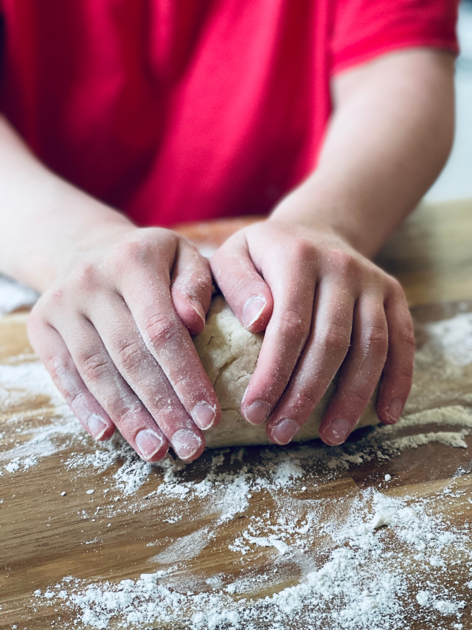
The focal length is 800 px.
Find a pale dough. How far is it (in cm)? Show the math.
Position in the image: (235, 377)
Edges: (200, 334), (305, 440)
Size in pixels = sqrt((305 - 200)**2 + (440 - 334)**2) = 149 px
Physical size ~ 7.5 cm
Distance = focal length * physical size / size in pixels = 800 * 7.5 / 149 = 40.3 cm
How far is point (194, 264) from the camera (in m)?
0.413
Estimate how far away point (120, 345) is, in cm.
38.3
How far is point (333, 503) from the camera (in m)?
0.372
